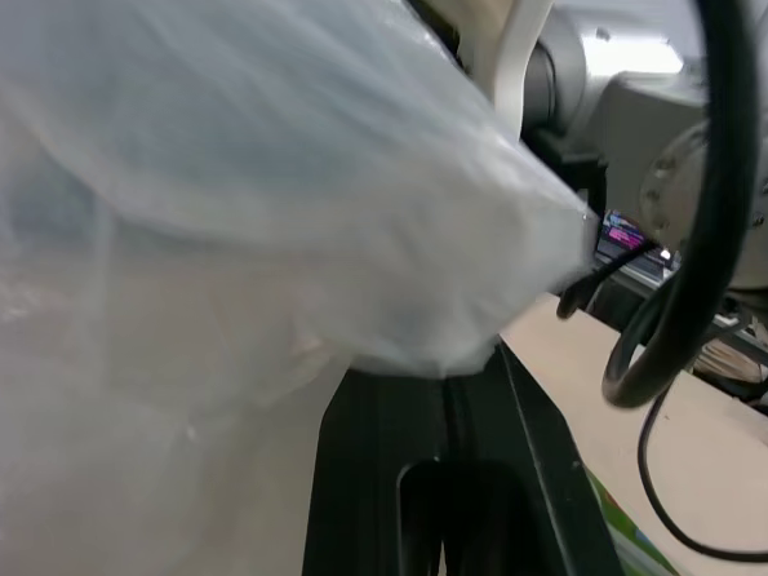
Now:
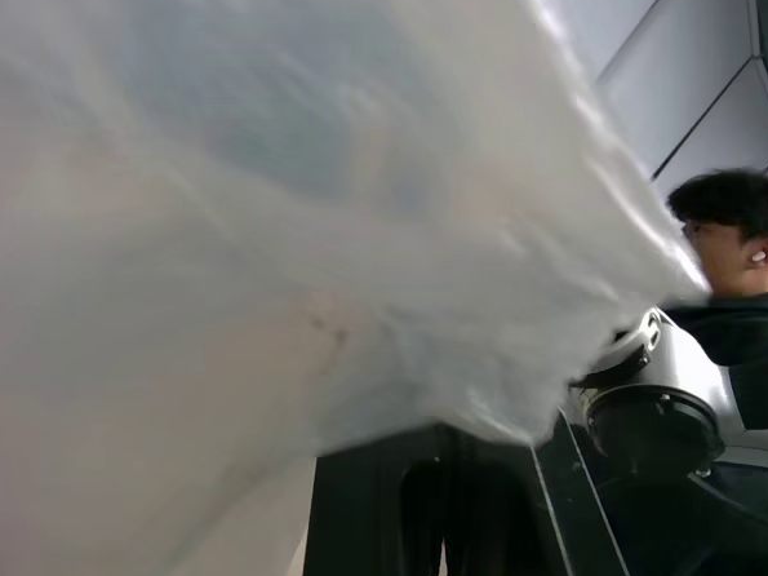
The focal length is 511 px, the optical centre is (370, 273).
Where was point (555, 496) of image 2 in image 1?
on the gripper
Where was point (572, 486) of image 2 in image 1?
on the gripper
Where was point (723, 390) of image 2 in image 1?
out of view
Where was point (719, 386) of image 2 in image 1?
out of view
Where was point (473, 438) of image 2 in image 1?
on the gripper
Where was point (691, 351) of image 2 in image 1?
out of view
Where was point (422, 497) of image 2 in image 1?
on the gripper
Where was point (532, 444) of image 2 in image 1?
on the gripper
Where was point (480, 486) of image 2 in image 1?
on the gripper
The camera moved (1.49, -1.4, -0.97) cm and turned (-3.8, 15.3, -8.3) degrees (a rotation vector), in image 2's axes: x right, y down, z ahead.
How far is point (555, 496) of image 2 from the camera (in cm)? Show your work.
In image 1: it moves with the camera, so can't triangulate
Depth ≈ 5.7 cm
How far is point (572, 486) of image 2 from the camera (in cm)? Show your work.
In image 1: it moves with the camera, so can't triangulate
Depth ≈ 5.8 cm
